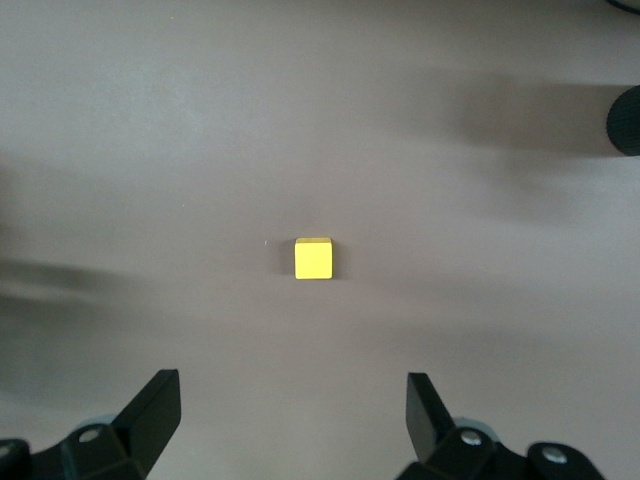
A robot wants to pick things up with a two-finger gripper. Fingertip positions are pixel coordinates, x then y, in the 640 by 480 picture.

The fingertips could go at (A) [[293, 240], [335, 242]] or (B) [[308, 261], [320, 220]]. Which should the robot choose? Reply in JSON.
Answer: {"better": "A", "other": "finger_hits_object"}

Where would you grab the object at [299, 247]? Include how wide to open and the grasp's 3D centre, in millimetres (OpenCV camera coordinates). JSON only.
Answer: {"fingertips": [[290, 256], [338, 256]], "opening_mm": 68, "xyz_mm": [-12, 21, 551]}

